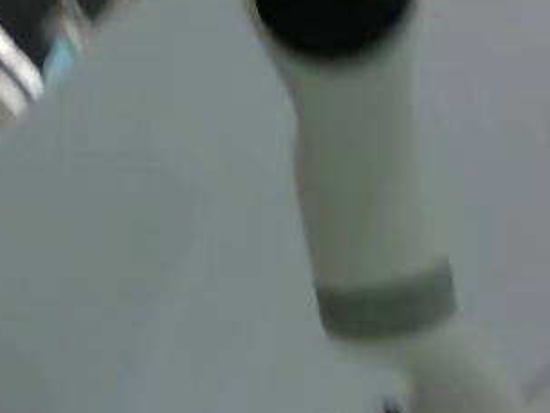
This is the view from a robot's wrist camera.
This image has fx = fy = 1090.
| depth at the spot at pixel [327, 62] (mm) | 353 |
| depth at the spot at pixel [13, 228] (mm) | 694 |
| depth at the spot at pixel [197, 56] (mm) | 691 |
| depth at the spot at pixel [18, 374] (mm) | 694 |
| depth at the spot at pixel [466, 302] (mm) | 691 |
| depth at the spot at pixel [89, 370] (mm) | 693 |
